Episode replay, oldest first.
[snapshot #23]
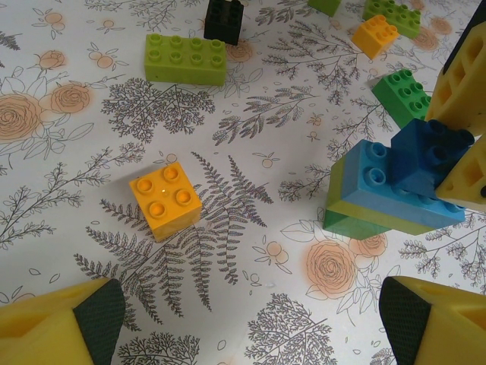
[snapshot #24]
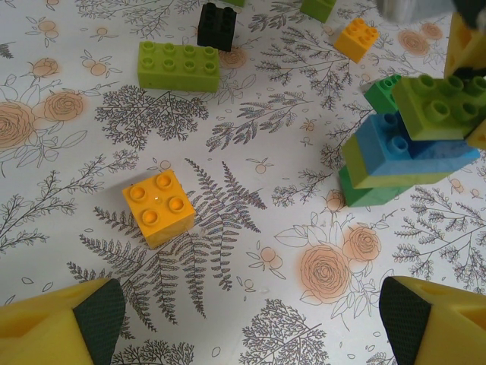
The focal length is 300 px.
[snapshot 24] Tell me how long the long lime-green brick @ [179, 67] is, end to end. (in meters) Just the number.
0.063
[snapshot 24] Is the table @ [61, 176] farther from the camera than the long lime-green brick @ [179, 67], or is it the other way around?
long lime-green brick
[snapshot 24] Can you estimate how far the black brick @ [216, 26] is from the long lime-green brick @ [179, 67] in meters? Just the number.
0.061
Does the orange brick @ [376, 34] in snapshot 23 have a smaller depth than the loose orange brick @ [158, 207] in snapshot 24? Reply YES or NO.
NO.
